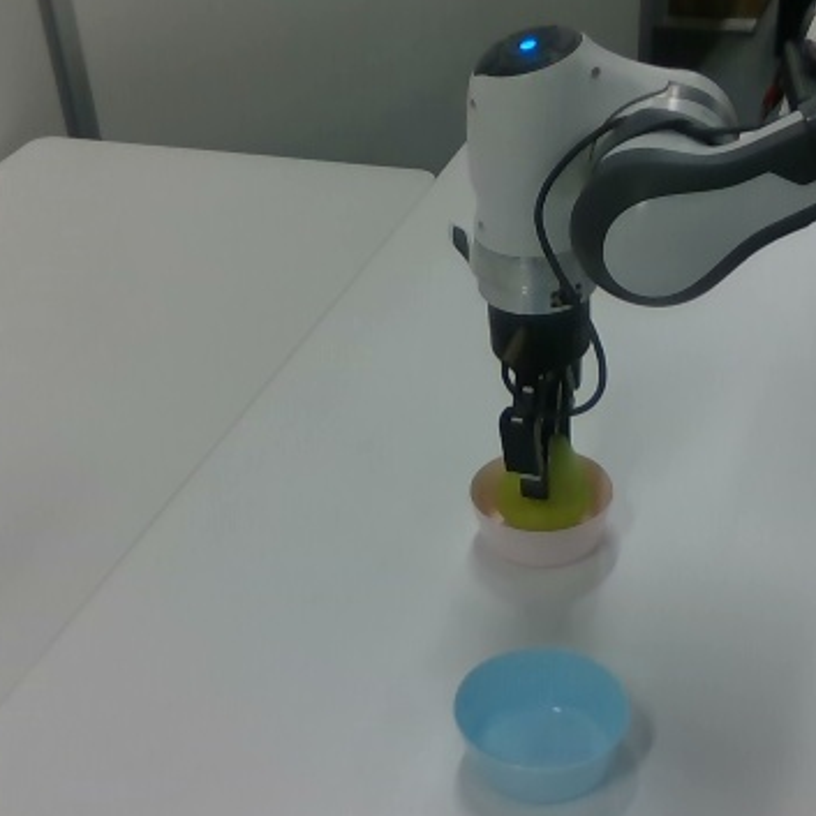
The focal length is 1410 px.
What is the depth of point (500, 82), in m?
0.873
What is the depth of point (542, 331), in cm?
98.6
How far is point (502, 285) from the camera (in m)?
0.964
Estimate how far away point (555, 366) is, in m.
1.007
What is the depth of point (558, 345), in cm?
99.5
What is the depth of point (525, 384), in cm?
101.9
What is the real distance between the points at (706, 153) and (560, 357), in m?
0.221
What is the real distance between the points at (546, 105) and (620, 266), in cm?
12.0
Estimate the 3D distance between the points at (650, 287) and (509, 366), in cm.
19.2
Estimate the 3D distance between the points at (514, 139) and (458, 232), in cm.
14.1
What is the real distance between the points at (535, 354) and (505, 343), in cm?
2.4
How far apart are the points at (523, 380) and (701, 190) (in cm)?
24.4
